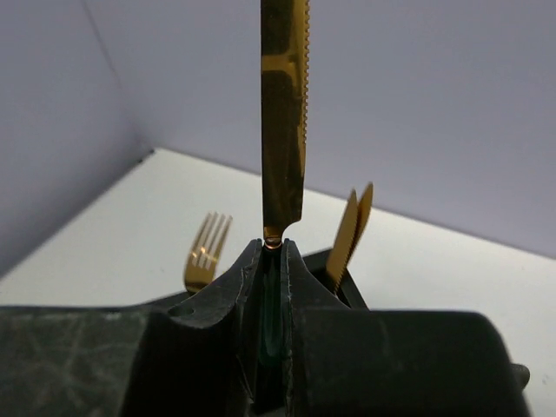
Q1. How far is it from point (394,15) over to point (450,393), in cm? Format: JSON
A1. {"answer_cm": 33.4}

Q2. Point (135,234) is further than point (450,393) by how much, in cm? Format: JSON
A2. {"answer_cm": 42.5}

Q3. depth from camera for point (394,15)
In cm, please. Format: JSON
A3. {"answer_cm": 29.6}

